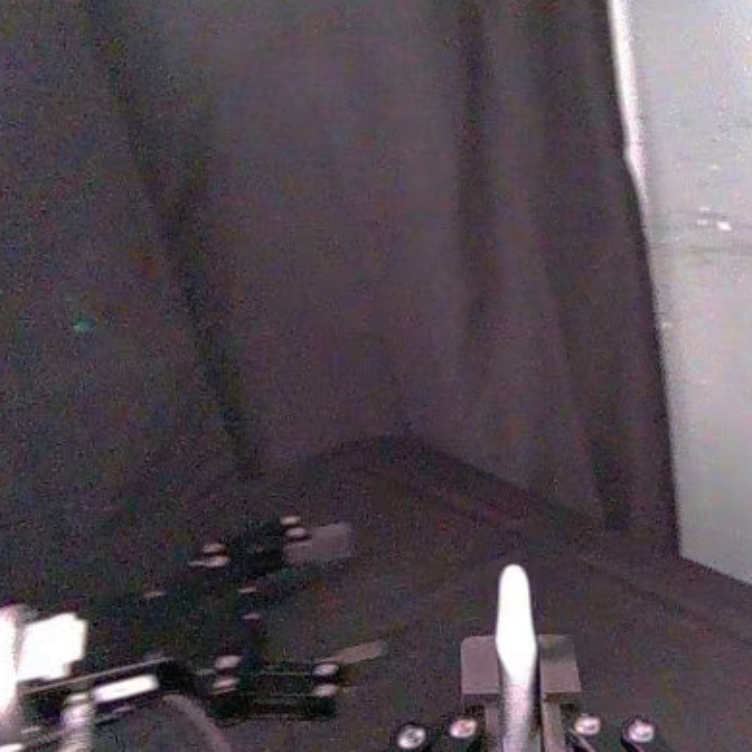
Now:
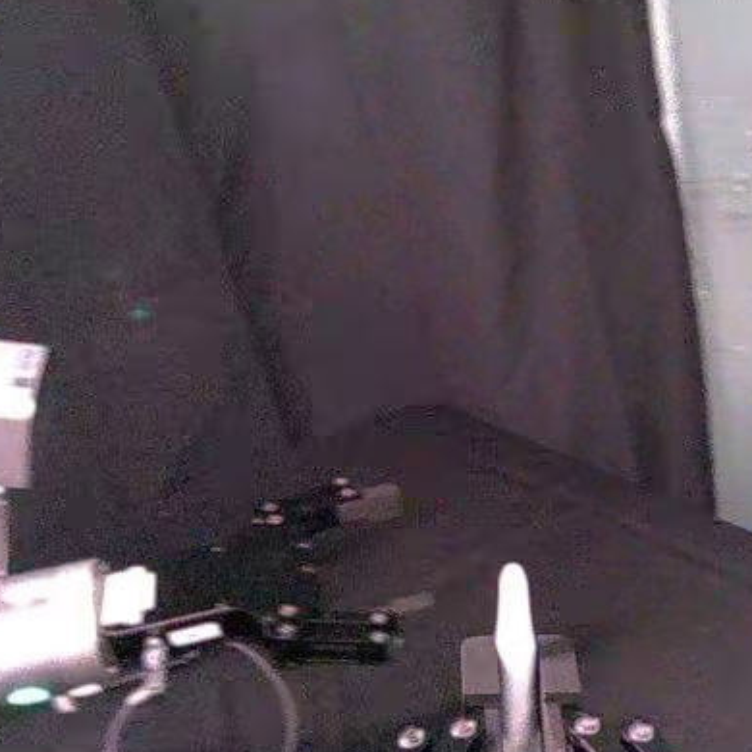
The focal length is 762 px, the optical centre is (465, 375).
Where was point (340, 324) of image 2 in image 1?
[297, 352]
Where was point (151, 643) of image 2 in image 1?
[75, 699]
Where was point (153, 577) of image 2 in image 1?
[82, 626]
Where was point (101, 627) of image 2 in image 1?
[19, 683]
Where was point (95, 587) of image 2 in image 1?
[14, 638]
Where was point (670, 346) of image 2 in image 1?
[633, 378]
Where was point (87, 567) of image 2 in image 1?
[6, 616]
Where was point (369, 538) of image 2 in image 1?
[323, 577]
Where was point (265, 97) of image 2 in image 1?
[223, 118]
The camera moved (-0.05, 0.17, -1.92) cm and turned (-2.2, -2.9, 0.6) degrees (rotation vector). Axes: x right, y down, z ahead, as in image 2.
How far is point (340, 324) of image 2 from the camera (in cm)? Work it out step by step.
Match in image 1: (297, 352)
Lens distortion: small
Without the rotation = (297, 352) rotated by (2.2, 2.9, -0.6) degrees = (336, 325)
Parallax in x = 336 − 340 = -4 px, too small to triangulate
Depth by eye ≈ 85.0 cm
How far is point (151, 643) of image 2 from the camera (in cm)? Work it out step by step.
Match in image 1: (75, 699)
Lens distortion: small
Without the rotation = (75, 699) rotated by (2.2, 2.9, -0.6) degrees = (131, 661)
Parallax in x = 131 − 151 = -20 px
Pixels from centre = 131 − 465 = -334 px
Depth = (focal length × move right − pixels from centre × move ahead) ÷ parallax = (762 × (-0.05) − (-334) × (-1.92)) ÷ (-20) = (-38.1 − 641.28) ÷ (-20) = -679.38 ÷ (-20) = 34.0 cm
